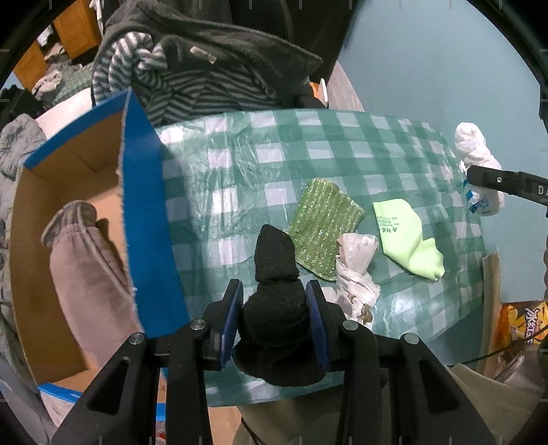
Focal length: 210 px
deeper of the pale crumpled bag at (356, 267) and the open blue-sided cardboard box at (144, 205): pale crumpled bag
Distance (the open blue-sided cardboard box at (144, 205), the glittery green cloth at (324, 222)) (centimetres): 18.9
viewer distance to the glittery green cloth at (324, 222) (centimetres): 23.5
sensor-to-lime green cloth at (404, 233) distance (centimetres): 24.2
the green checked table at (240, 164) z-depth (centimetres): 25.7
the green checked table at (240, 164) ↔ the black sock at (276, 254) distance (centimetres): 18.9
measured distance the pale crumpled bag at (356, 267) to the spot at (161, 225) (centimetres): 21.0
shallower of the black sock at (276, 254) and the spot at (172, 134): black sock at (276, 254)
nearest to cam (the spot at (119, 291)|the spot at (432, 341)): spot at (119, 291)
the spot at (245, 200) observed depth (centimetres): 24.7
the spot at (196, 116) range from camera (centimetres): 42.9
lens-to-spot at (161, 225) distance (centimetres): 20.5
